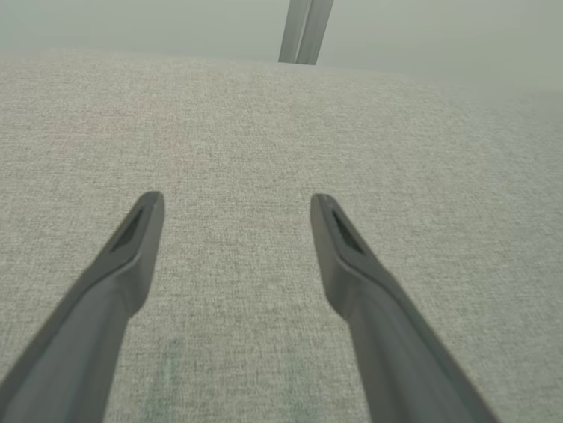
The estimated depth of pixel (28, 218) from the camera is 167 millimeters.
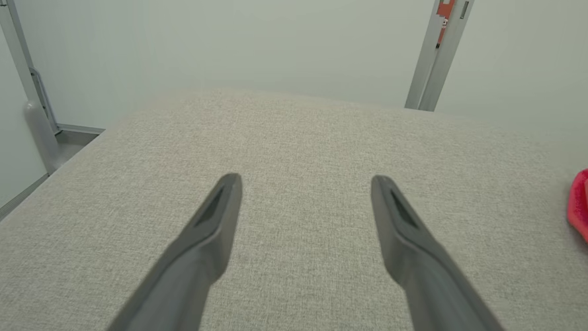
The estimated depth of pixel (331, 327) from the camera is 199 millimeters.
